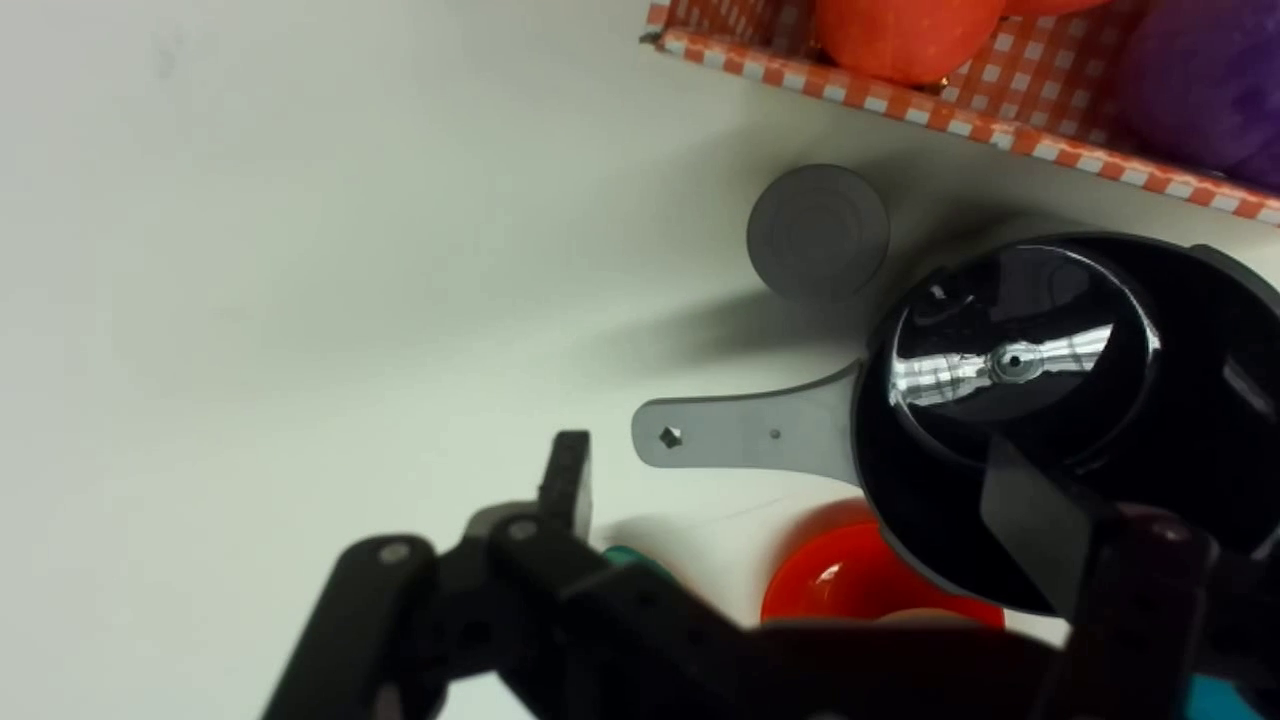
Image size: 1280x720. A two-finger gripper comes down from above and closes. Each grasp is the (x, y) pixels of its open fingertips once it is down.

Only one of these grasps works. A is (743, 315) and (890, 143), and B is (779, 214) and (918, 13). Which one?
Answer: A

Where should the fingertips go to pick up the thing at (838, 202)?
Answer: [[748, 302], [879, 155]]

